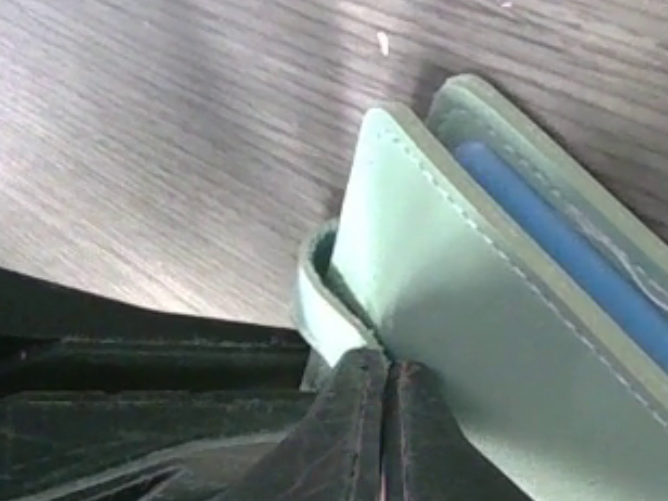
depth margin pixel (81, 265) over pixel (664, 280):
17.2 cm
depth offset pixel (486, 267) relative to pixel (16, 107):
-13.4 cm
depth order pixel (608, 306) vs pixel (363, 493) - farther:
Pixel (608, 306)
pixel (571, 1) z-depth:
10.9 cm
